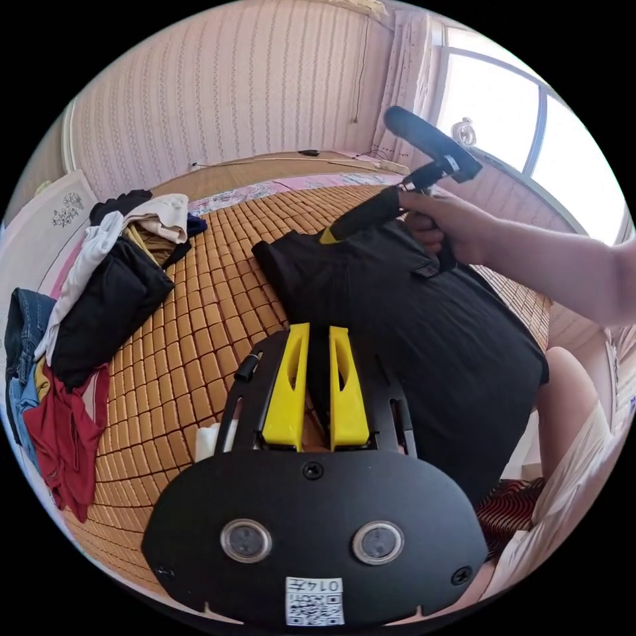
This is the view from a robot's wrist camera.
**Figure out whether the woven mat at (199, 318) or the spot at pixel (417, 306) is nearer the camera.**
the woven mat at (199, 318)

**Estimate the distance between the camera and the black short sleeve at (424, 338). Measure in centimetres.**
around 28.5 centimetres

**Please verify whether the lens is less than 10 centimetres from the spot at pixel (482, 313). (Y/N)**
N

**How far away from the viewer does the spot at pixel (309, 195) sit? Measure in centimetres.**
around 59.2 centimetres

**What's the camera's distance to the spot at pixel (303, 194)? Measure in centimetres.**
around 59.5 centimetres

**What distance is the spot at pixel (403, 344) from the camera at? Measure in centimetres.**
around 27.7 centimetres

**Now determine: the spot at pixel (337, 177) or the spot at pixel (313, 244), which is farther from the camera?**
the spot at pixel (337, 177)

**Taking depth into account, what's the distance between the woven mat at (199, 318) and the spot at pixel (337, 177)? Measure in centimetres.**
around 92.4 centimetres

